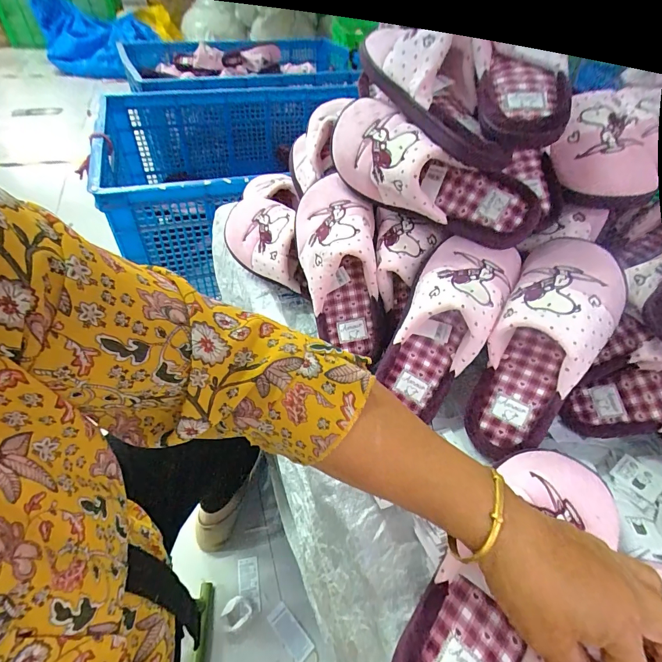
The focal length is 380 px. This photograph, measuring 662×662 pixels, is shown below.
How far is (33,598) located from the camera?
0.565 ft

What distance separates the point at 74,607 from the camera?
191 millimetres

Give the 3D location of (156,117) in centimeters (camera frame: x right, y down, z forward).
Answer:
(-53.9, -65.9, 116.5)

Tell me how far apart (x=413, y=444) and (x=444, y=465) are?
0.022 meters

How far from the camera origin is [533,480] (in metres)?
0.314

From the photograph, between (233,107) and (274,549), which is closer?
(274,549)

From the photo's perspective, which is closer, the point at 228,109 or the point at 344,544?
the point at 344,544

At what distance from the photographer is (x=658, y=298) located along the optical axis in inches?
14.52

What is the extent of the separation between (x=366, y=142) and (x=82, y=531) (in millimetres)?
417

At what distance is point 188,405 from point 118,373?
43 millimetres

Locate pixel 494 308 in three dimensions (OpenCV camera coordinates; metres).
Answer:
(0.163, -0.022, 0.377)

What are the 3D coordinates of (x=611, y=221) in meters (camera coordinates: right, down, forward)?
(0.366, -0.142, 0.493)

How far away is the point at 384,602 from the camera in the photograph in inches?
11.73

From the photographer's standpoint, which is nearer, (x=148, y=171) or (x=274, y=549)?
(x=274, y=549)

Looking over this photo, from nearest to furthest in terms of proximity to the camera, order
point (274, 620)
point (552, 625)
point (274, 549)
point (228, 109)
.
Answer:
point (552, 625), point (274, 620), point (274, 549), point (228, 109)

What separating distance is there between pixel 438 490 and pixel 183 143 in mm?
1364

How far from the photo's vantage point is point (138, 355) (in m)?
0.208

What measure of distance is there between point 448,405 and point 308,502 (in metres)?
0.192

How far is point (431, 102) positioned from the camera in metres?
0.377

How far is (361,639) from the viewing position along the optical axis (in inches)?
12.86

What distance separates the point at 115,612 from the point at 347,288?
353 mm

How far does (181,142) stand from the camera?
1.249 meters

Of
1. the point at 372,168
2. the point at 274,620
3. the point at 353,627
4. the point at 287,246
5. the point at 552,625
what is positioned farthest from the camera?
the point at 274,620
